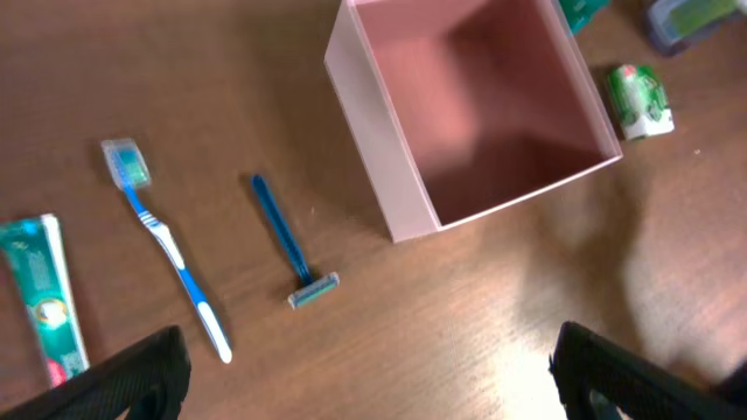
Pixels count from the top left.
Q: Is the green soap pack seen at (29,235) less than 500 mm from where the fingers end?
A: Yes.
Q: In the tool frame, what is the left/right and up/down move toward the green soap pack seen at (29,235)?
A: Left 246 mm / down 61 mm.
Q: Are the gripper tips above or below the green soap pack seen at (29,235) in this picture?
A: Below.
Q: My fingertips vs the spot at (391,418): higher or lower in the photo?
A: Higher.
